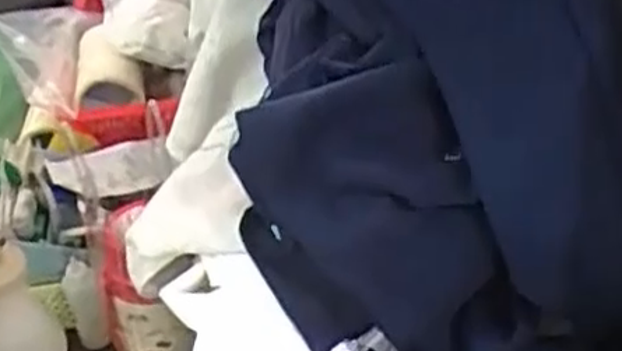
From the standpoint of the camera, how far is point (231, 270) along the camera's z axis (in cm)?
60.1

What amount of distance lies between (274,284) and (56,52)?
911mm

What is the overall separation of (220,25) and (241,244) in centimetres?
28.7

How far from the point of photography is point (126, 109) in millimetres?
1240

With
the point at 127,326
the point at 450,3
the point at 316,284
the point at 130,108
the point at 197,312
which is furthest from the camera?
the point at 130,108

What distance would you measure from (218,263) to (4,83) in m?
1.12

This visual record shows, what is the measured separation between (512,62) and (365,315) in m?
0.17

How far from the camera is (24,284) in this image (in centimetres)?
102.8

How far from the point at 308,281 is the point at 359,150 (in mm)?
98

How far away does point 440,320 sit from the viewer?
0.51 meters

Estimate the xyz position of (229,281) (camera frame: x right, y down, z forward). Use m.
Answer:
(-0.054, 0.071, 0.597)

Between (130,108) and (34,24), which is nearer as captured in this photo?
(130,108)

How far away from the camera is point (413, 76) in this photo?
47.9 centimetres

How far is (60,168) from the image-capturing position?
1174 millimetres

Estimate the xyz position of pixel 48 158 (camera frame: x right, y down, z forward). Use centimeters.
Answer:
(-35.7, -2.3, 120.4)

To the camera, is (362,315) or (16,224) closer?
(362,315)

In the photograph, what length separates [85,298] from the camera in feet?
3.42

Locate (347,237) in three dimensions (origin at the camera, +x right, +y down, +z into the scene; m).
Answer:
(0.021, 0.035, 0.511)

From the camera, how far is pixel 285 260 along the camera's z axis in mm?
555

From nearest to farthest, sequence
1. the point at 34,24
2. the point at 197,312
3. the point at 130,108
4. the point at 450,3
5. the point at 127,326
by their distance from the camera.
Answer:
the point at 450,3
the point at 197,312
the point at 127,326
the point at 130,108
the point at 34,24

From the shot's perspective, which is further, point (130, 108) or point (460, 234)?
point (130, 108)

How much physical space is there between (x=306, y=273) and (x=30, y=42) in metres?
0.92

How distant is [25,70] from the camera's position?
1.27 m
